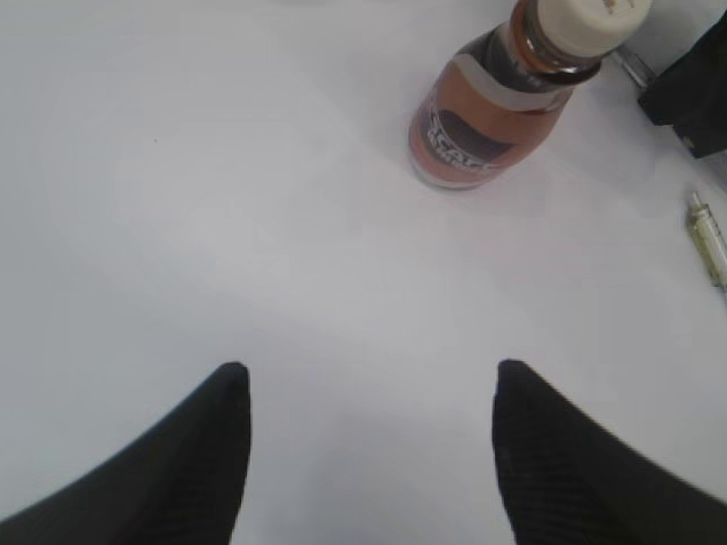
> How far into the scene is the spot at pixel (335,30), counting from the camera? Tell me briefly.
In this image, the depth of the spot at pixel (335,30) is roughly 31.8 cm.
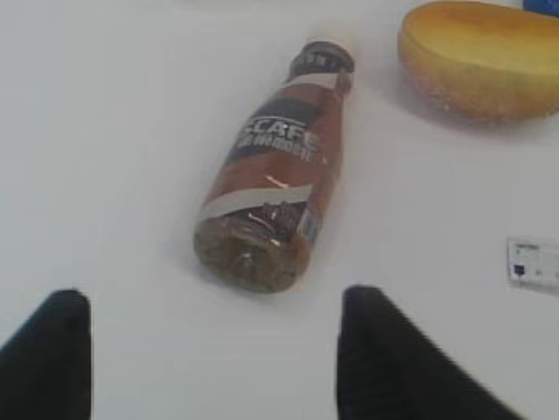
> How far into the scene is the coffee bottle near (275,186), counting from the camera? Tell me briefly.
In this image, the depth of the coffee bottle near (275,186) is roughly 36.3 cm.
